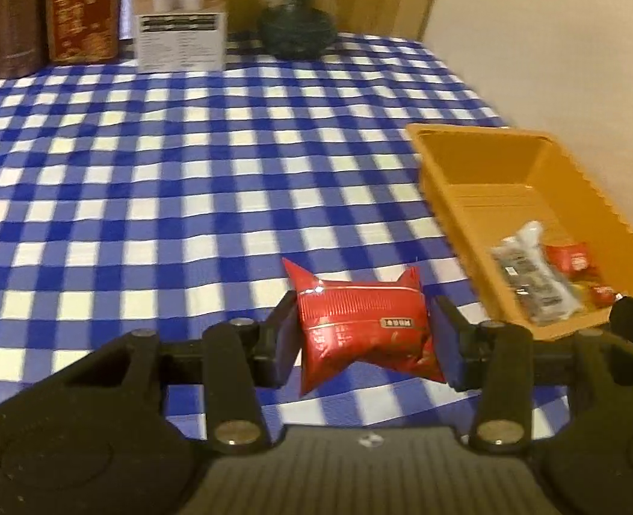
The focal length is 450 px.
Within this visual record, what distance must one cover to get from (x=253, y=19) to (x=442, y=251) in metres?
0.545

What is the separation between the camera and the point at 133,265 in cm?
36.8

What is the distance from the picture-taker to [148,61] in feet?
1.901

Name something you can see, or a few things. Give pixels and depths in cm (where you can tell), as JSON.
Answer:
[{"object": "orange tray", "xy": [562, 169], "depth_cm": 47.1}, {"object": "brown canister", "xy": [15, 9], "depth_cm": 46.4}, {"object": "red snack packet", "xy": [367, 332], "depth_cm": 13.8}, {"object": "red tin", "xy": [81, 12], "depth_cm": 51.7}, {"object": "dark glass jar", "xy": [298, 6]}, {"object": "white box", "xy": [180, 3], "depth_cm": 52.2}]

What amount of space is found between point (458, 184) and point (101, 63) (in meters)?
0.550

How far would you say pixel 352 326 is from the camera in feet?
0.455

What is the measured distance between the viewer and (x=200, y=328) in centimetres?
33.9

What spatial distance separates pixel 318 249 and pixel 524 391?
341 millimetres

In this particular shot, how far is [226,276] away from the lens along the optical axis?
376 millimetres

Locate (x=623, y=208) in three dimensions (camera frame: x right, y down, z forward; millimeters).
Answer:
(370, -48, 451)

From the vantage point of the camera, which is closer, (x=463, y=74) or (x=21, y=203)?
(x=21, y=203)

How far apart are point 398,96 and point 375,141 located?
0.141 m

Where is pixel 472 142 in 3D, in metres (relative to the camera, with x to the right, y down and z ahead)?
(0.175, -0.128, 0.472)

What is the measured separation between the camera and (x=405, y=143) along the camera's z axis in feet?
1.803

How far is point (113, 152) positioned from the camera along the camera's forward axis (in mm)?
463

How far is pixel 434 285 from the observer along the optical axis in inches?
15.55

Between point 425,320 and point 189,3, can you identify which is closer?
point 425,320
